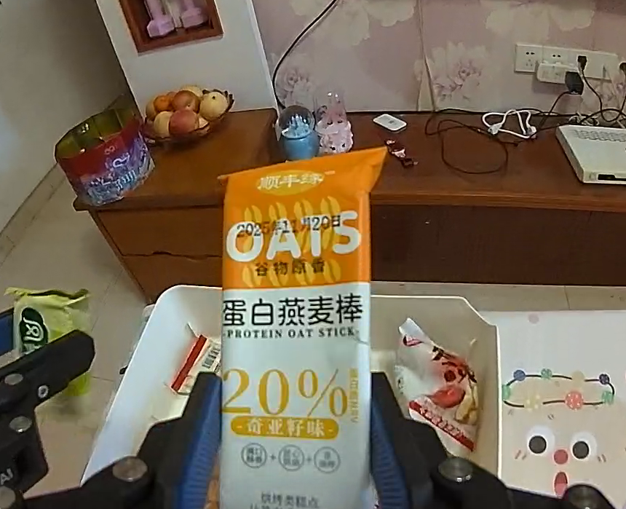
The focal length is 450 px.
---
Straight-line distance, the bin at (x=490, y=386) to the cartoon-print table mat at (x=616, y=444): sixteen centimetres.
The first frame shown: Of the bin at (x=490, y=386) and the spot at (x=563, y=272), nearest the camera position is the bin at (x=490, y=386).
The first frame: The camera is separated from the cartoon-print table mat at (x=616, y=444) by thirty-two centimetres.
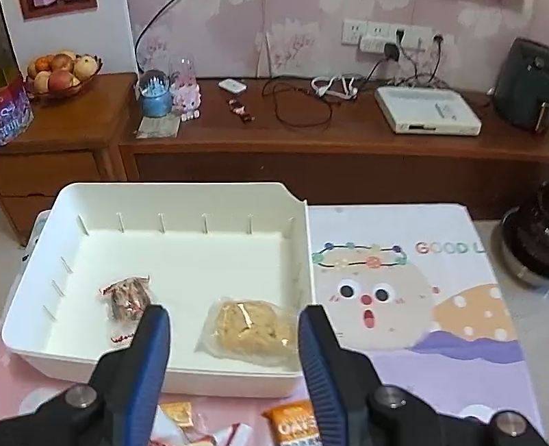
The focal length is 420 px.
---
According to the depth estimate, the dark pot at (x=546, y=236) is one hundred twenty-one centimetres from the camera.
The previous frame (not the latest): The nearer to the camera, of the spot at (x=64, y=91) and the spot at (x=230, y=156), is the spot at (x=230, y=156).
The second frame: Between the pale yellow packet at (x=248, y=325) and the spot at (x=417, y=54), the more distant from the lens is the spot at (x=417, y=54).
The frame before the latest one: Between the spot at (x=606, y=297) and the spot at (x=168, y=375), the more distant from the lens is the spot at (x=606, y=297).
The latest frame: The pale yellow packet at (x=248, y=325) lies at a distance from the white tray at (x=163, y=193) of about twenty centimetres.
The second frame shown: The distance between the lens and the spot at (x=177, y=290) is fifty centimetres.
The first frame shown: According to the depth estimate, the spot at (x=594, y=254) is one hundred nine centimetres from the camera.
